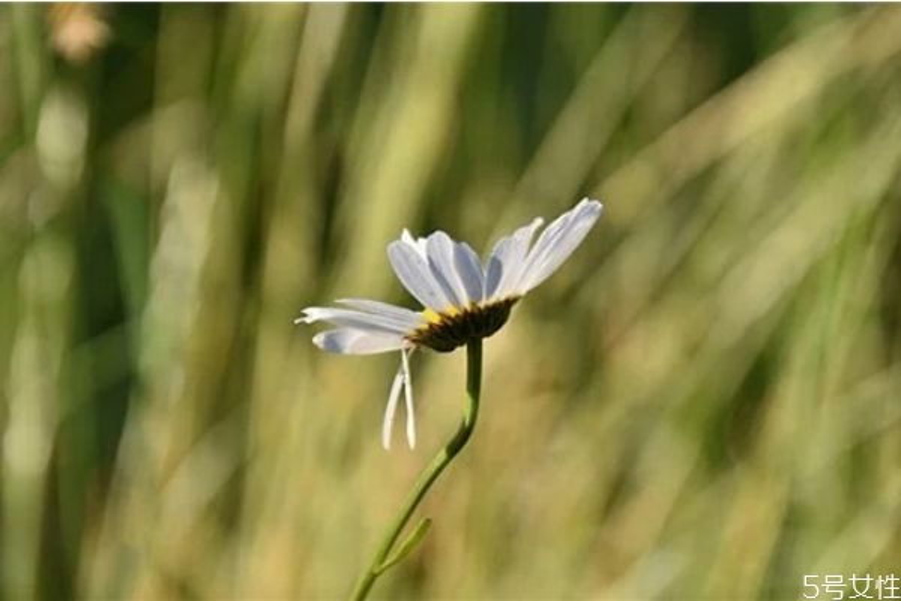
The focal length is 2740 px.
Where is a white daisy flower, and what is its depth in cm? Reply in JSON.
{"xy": [448, 298], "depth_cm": 38.6}
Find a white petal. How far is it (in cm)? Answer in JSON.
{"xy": [355, 319], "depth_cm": 37.4}
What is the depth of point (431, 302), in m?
0.384
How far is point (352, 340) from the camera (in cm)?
37.8
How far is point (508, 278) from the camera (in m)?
0.382
